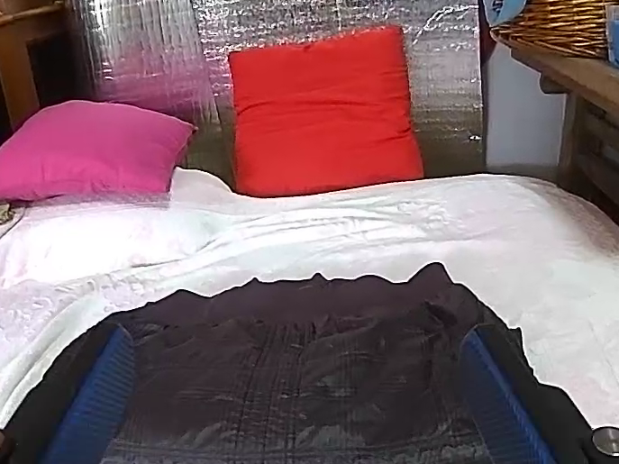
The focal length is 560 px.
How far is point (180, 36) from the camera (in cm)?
131.3
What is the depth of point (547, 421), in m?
0.08
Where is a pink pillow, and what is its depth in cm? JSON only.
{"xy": [73, 148], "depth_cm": 96.7}
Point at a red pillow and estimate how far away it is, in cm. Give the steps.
Pixel: (323, 111)
Endpoints: (236, 128), (409, 101)
Span in the image = √((409 − 236)² + (128 − 101)²) = 175 px
Actual span ≈ 38.8 cm
Depth = focal length × actual span ÷ span in the image = 560 × 38.8 ÷ 175 = 124.2 cm
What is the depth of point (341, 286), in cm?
68.2
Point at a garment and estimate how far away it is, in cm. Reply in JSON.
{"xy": [318, 384], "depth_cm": 48.2}
